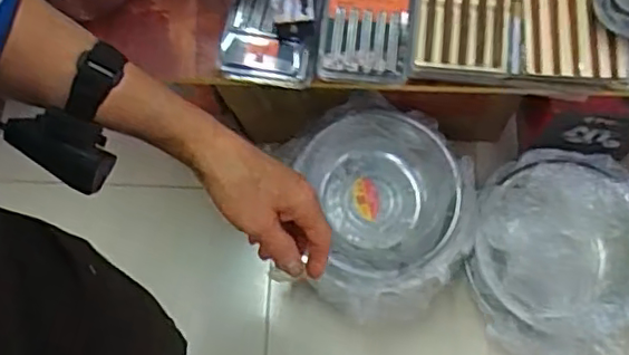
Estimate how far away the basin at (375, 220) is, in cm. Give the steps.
Edge pixels: (371, 92), (371, 322)
Physical size ≈ 40.5 cm
Size in the image = 322 − 92 = 230 px
Focal length ≈ 660 px
Distance = focal length × physical size ÷ size in the image = 660 × 40.5 ÷ 230 = 116.2 cm
